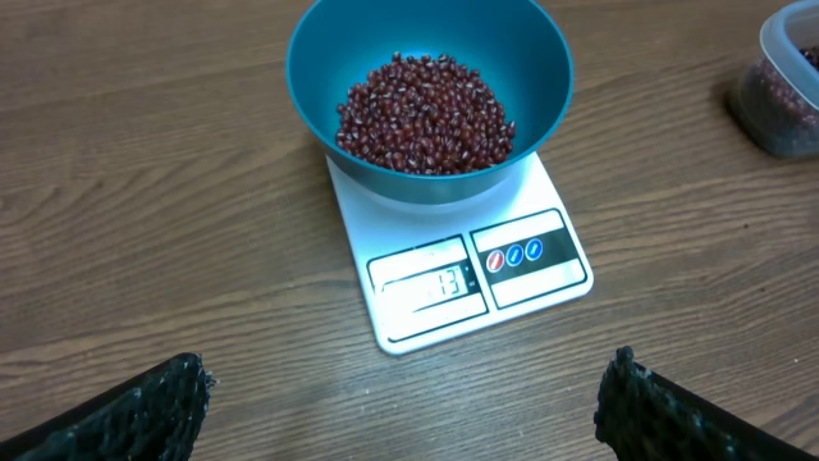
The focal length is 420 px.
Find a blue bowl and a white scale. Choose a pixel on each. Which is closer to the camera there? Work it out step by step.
Blue bowl: at (429, 77), depth ≈ 30.6 cm
White scale: at (474, 275), depth ≈ 27.5 cm
Comparison: 27.5 < 30.6
Closer: white scale
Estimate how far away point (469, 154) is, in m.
0.275
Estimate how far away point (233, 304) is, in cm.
28.1
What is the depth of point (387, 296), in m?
0.267
